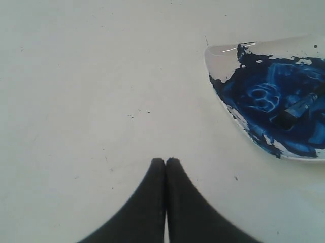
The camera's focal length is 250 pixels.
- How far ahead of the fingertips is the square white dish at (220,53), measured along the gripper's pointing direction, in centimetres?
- approximately 32.0 centimetres
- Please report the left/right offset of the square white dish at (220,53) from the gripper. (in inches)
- right by 3.8 inches
